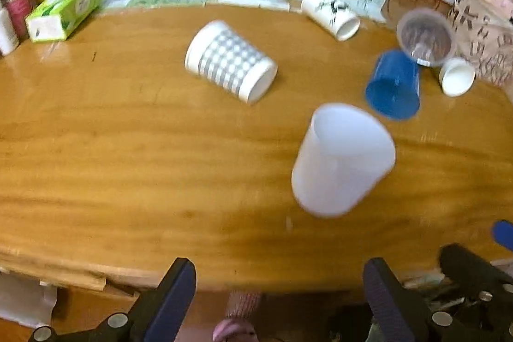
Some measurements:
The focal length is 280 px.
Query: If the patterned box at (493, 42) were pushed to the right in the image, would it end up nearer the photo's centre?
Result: no
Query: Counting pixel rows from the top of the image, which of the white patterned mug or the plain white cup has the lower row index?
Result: the white patterned mug
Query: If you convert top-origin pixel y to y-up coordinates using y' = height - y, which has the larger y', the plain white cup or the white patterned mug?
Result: the white patterned mug
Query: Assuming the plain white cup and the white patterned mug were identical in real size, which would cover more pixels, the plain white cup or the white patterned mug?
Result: the plain white cup
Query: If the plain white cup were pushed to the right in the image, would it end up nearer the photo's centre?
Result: no
